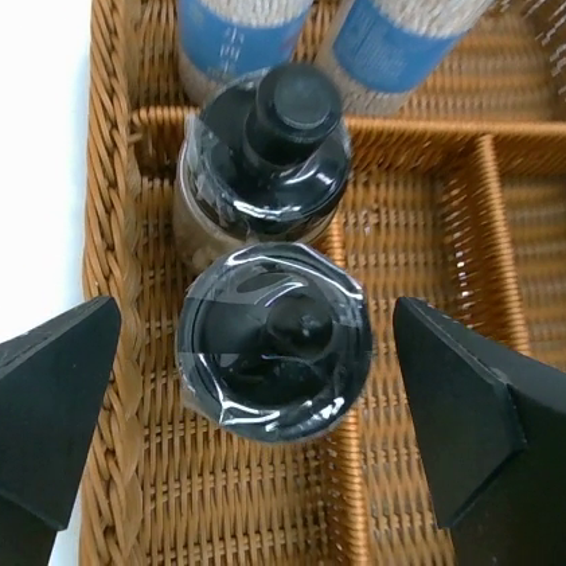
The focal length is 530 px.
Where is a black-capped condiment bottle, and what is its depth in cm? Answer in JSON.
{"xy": [273, 334], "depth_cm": 13.0}
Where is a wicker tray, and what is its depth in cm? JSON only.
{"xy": [520, 209], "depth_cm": 31.6}
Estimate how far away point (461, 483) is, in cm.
9.7
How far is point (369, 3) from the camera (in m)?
0.223
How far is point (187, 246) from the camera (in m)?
0.232
